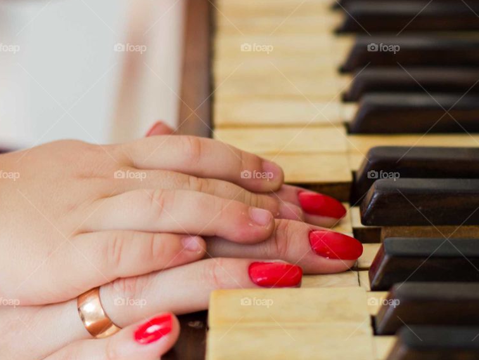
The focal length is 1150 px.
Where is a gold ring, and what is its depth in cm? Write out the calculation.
Pixel: (94, 315)
Opposite edges: (83, 293), (106, 337)
Size in the image = √((106 - 83)² + (337 - 293)²) = 50 px
True size ≈ 1.6 cm
Depth = focal length × true size / size in the image = 1150 × 1.6 / 50 = 36.8 cm
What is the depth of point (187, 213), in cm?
37.7
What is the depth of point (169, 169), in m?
0.399
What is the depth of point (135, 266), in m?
0.370
